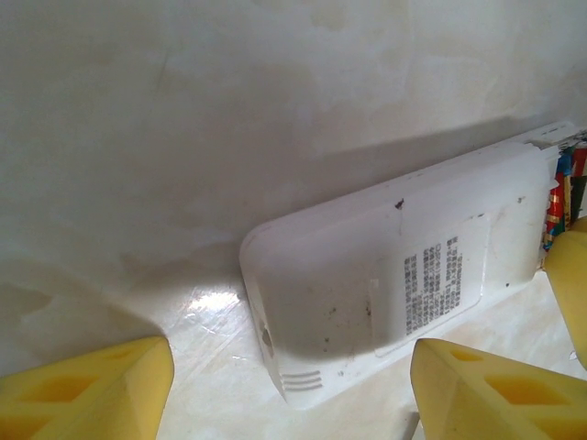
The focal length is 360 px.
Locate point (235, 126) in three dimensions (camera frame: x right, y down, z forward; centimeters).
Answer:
(-1.2, -2.2, 8.1)

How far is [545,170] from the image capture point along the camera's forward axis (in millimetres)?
107

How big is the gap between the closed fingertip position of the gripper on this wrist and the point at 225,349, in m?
0.02

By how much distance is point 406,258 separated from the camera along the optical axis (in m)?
0.09

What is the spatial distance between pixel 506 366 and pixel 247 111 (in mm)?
78

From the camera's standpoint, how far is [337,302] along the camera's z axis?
0.09 m

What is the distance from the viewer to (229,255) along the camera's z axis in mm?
91

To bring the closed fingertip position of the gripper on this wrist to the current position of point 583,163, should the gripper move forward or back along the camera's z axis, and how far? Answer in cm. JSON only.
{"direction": "forward", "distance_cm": 2.3}

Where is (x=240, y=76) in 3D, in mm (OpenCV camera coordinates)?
(-10, -32, 78)

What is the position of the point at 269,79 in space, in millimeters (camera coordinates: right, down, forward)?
(-4, -32, 81)

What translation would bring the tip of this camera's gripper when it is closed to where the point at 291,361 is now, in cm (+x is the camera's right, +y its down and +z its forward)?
(0.0, 0.0, -0.4)

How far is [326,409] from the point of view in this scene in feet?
0.41

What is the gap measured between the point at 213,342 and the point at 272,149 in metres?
0.05

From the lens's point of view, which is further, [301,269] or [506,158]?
[506,158]

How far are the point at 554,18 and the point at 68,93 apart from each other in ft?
0.45

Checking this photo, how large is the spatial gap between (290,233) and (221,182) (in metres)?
0.02

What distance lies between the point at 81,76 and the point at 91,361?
57 millimetres

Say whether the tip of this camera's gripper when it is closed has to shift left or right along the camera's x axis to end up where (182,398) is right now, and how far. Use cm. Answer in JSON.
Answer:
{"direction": "left", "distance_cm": 3.0}

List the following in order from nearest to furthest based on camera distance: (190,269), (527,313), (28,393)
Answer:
(28,393)
(190,269)
(527,313)

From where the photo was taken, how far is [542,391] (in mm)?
68

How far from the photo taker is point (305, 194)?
0.09 metres

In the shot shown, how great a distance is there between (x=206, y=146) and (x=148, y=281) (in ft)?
0.11

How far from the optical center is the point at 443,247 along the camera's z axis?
0.10m

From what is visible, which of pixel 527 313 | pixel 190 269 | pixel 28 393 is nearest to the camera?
pixel 28 393

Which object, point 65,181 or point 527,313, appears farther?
point 527,313

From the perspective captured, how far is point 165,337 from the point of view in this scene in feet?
0.30

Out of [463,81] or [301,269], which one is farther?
[463,81]
